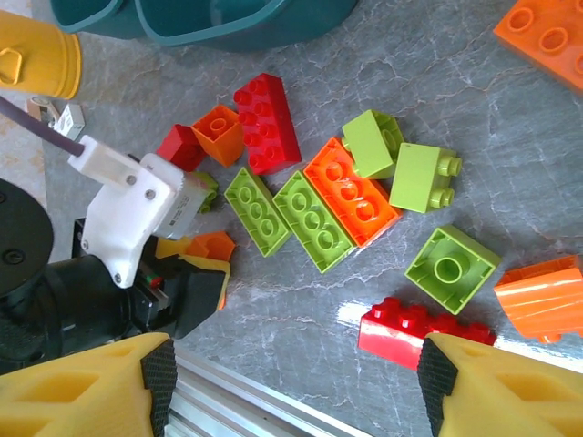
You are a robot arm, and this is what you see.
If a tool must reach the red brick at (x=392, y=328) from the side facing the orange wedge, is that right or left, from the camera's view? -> right
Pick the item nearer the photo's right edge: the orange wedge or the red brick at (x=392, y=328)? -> the orange wedge
